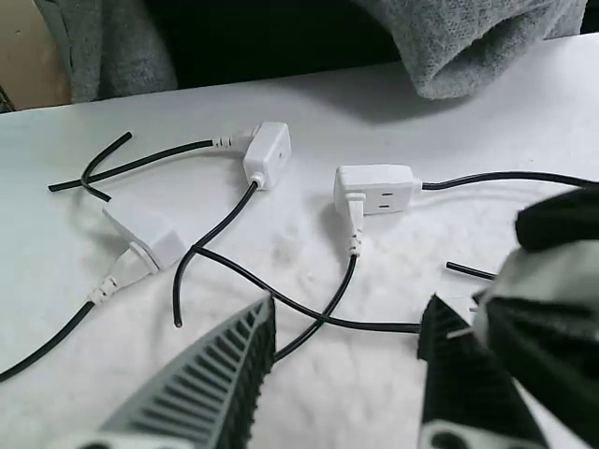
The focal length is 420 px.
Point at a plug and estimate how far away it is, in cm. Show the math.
Pixel: (267, 158)
Edges: (249, 145), (286, 163)
Apparent size = √((286 - 249)² + (163 - 145)²) = 41 px
Real size ≈ 2.7 cm
Depth = focal length × real size / apparent size = 420 × 2.7 / 41 = 27.7 cm
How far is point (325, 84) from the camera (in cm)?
32.3
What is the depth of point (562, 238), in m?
0.065
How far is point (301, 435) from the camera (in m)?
0.172
